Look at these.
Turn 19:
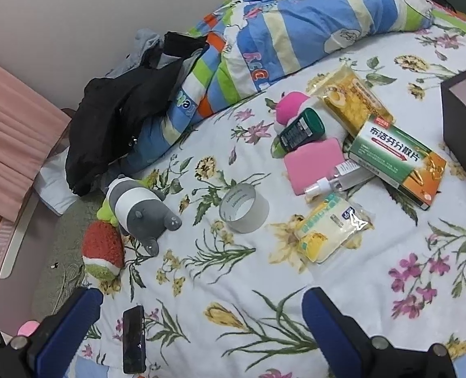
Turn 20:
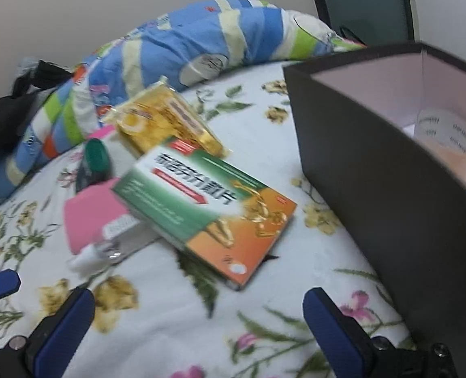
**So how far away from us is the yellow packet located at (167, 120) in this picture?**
Roughly 294 mm

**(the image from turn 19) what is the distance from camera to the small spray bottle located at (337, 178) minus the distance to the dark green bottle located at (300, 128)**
Roughly -57 mm

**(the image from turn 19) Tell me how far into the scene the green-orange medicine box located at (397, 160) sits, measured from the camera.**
Roughly 296 mm

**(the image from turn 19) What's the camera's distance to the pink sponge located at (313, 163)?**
Roughly 404 mm

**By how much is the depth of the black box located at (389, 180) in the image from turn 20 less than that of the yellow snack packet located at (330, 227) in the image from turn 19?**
223 mm

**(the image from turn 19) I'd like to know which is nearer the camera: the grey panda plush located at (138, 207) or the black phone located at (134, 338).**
The black phone

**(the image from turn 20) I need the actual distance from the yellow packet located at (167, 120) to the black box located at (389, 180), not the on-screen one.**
Roughly 257 mm

